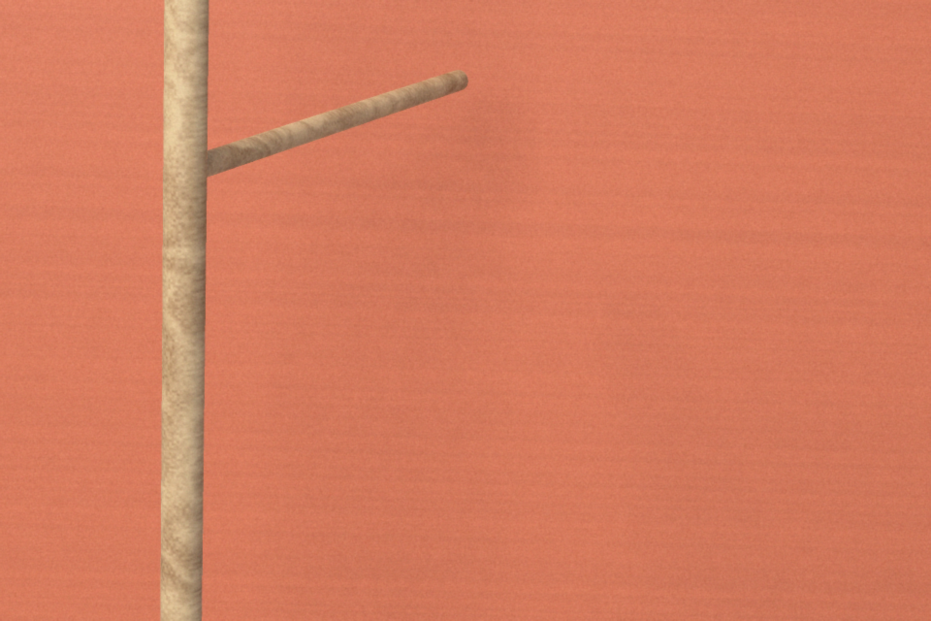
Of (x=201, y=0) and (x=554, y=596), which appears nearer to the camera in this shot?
(x=201, y=0)

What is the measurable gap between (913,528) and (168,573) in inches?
13.51

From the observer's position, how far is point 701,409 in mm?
835

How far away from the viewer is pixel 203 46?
1.900 ft

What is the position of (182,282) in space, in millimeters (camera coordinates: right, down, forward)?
(-75, -7, 594)

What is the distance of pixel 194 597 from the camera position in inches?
24.40

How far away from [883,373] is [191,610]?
1.049 ft

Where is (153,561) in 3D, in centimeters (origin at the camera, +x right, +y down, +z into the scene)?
(-11.8, 9.5, 84.5)

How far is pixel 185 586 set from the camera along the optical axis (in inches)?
24.31

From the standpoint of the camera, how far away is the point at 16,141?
800 millimetres

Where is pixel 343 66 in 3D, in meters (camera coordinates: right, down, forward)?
(-0.043, -0.087, 0.796)

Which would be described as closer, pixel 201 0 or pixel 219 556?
pixel 201 0

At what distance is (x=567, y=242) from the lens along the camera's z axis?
81.6 centimetres

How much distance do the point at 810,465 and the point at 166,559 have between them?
0.310 metres

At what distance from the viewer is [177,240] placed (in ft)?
1.937

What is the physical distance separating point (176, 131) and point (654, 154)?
267mm

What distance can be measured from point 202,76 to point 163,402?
90 mm

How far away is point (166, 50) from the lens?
1.901ft

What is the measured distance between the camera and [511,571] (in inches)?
33.48

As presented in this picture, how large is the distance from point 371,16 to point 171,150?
0.220m
